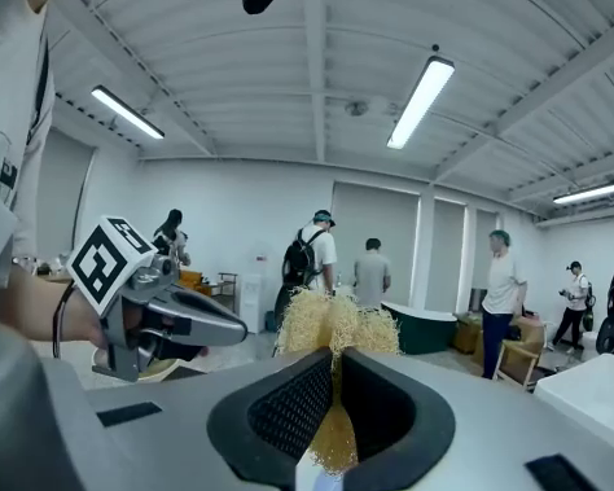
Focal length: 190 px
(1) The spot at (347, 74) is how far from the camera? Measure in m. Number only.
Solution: 1.444
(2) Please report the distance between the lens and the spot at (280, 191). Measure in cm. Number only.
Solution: 314.8
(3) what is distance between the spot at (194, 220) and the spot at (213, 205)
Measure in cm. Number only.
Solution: 41.2
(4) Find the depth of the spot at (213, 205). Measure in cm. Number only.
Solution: 319.3
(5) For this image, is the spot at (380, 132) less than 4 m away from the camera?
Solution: yes
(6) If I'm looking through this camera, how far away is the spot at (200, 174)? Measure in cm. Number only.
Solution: 324.3
